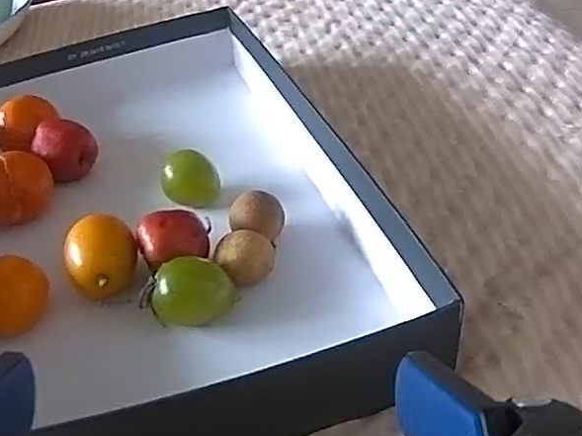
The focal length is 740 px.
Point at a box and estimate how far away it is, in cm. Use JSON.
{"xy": [300, 379], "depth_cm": 22.1}
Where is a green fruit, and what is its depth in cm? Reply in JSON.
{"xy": [191, 294], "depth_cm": 28.4}
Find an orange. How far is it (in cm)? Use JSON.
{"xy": [9, 294], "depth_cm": 29.4}
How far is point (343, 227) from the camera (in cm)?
33.3
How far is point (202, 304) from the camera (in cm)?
28.5
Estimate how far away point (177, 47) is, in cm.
47.6
